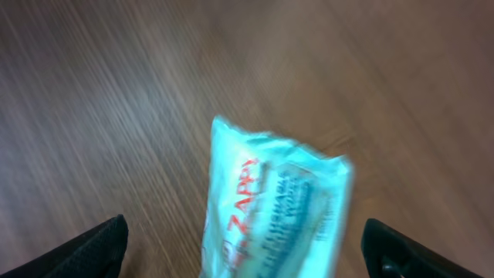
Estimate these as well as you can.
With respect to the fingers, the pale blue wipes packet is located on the right.
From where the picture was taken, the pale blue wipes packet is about 10.1 centimeters away.
